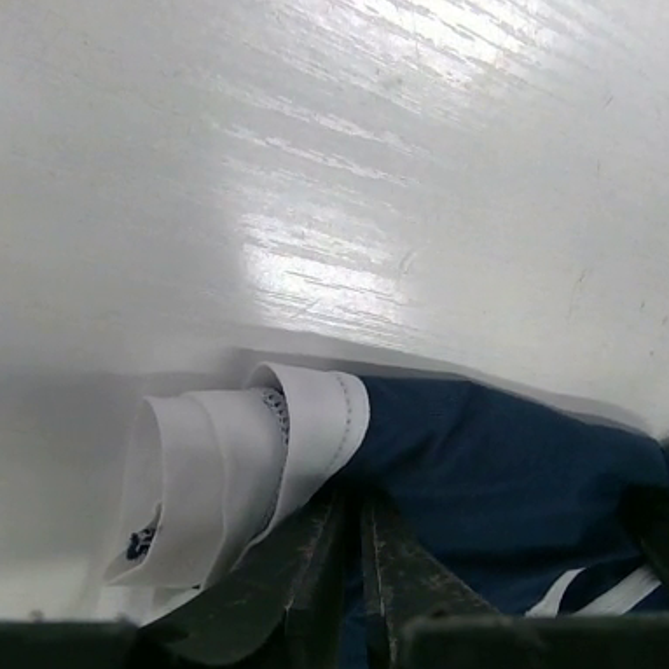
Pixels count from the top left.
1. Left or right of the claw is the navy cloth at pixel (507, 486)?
right
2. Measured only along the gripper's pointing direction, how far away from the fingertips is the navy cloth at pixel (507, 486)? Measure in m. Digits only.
0.01
